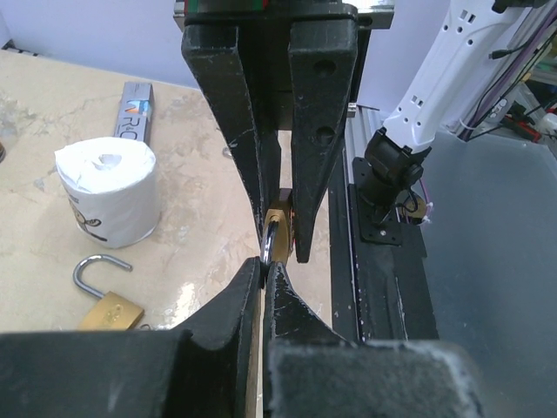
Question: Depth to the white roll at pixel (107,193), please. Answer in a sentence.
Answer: The white roll at pixel (107,193) sits 38.7 centimetres from the camera.

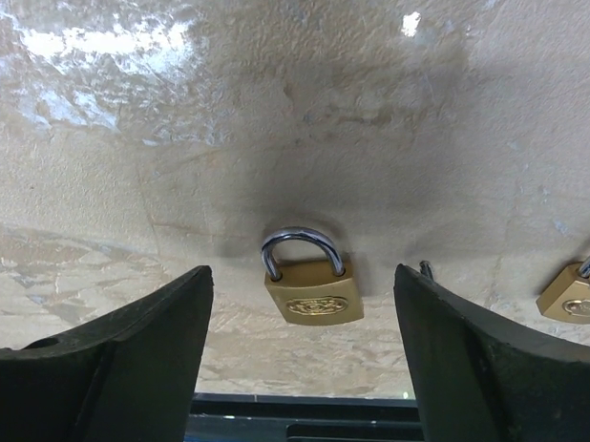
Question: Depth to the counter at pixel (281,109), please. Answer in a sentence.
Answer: The counter at pixel (281,109) sits 10.7 centimetres from the camera.

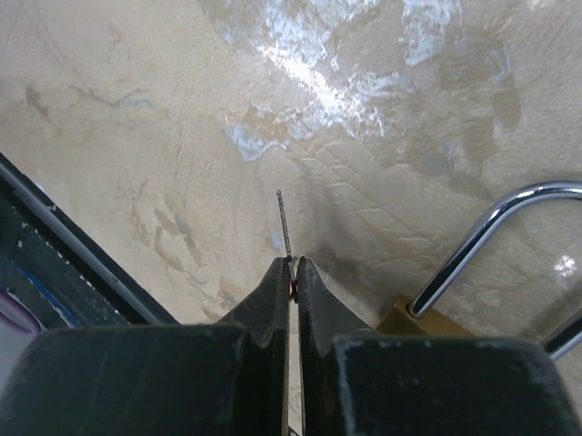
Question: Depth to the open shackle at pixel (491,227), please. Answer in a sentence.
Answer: The open shackle at pixel (491,227) sits 11.3 centimetres from the camera.

